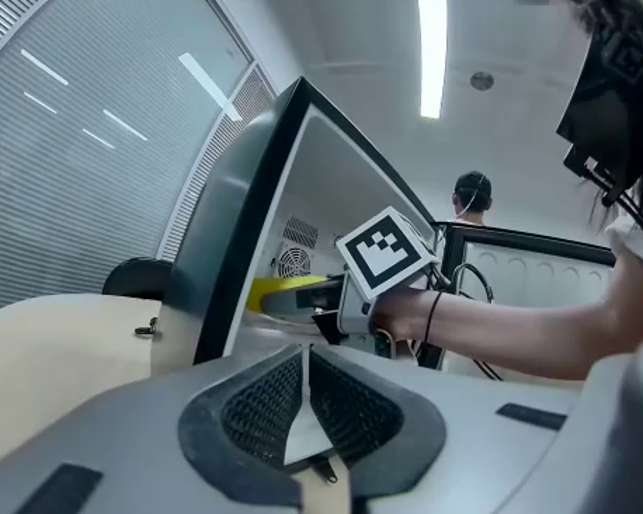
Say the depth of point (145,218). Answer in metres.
The camera is 0.857 m from point (145,218).
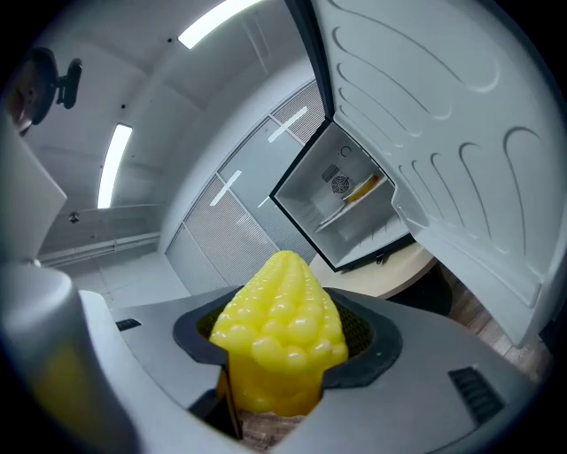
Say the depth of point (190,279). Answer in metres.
The camera is 2.273 m from point (190,279).
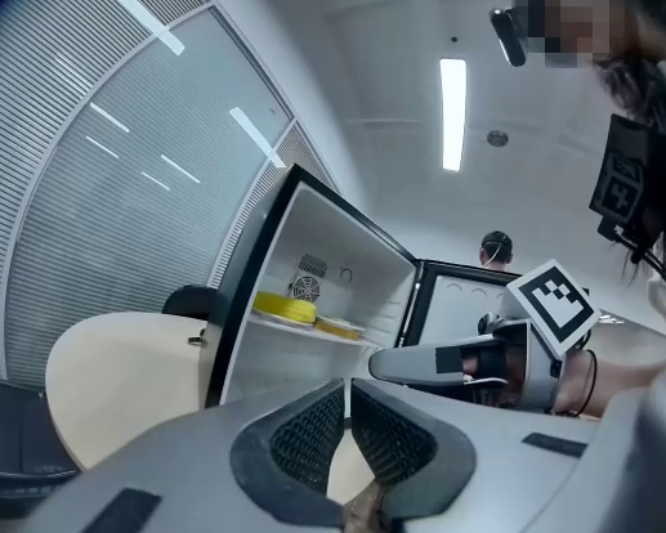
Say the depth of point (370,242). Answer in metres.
The camera is 0.436 m from point (370,242).
